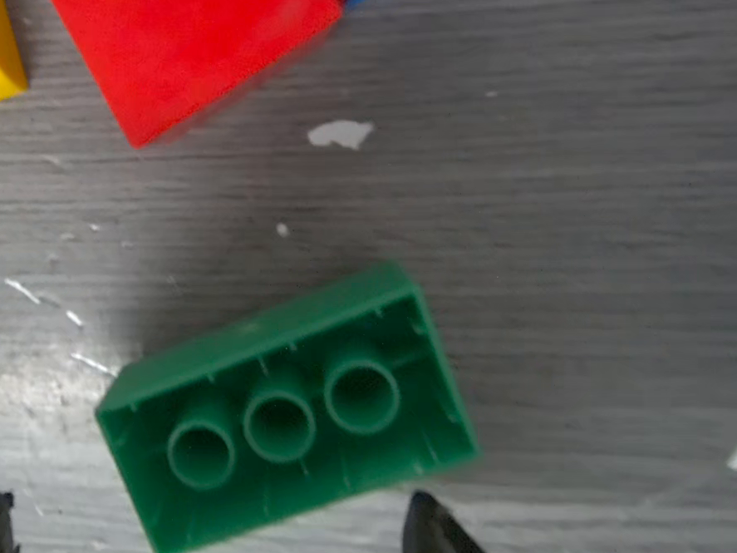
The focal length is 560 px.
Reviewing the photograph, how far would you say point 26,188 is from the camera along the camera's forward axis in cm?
10.9

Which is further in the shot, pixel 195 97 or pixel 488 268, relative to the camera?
pixel 488 268

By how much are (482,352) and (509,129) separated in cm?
4.4

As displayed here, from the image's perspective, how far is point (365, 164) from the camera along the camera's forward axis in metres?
0.118

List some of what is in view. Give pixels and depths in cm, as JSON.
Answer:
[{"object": "upturned green brick", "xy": [283, 410], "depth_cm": 11.2}]

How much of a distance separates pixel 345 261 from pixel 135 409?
5.1cm

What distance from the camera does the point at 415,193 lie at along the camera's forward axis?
12.1 centimetres

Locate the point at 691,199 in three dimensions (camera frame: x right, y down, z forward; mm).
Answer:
(60, -15, 129)

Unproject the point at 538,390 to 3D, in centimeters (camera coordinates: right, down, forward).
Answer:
(3.3, 2.1, 13.5)

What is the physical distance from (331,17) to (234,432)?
71 millimetres

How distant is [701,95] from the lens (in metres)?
0.124

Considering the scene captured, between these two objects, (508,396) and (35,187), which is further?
(508,396)

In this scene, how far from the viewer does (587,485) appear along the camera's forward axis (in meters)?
0.142

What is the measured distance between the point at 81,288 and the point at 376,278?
2.58 inches

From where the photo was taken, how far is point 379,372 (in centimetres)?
11.2

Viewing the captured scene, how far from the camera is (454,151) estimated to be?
0.395ft

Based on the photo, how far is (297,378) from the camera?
107 mm

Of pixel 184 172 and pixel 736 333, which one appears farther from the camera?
pixel 736 333
